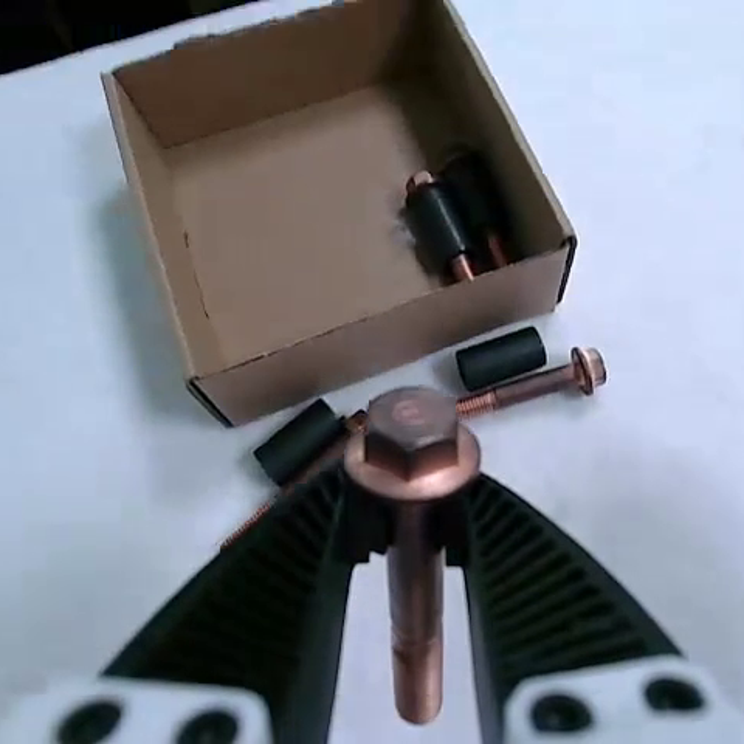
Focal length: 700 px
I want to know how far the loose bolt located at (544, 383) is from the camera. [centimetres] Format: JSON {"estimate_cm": 28.2}
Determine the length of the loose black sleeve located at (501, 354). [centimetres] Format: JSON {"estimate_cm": 3.6}
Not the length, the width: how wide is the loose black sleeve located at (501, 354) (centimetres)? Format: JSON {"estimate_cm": 1.8}
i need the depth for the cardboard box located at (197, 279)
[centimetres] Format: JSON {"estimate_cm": 31.6}
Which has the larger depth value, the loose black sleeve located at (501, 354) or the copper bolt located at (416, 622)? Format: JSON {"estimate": "loose black sleeve"}
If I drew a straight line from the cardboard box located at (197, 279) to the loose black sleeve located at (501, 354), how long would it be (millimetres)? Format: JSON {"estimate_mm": 142}
